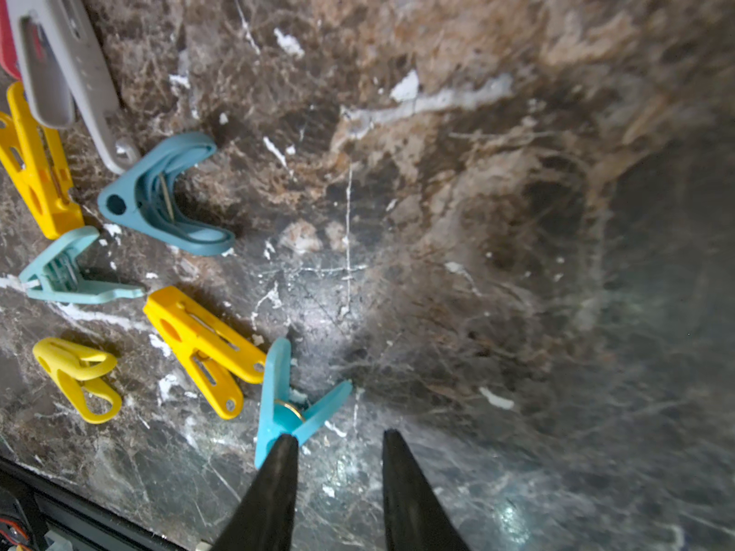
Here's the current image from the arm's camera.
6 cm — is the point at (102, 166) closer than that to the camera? No.
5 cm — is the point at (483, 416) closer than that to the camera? No.
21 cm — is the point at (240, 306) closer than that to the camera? Yes.
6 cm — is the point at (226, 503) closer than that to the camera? No.
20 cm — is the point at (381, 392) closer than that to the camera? Yes.
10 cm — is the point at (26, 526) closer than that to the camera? No.
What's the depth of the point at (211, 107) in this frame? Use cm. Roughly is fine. 10 cm.
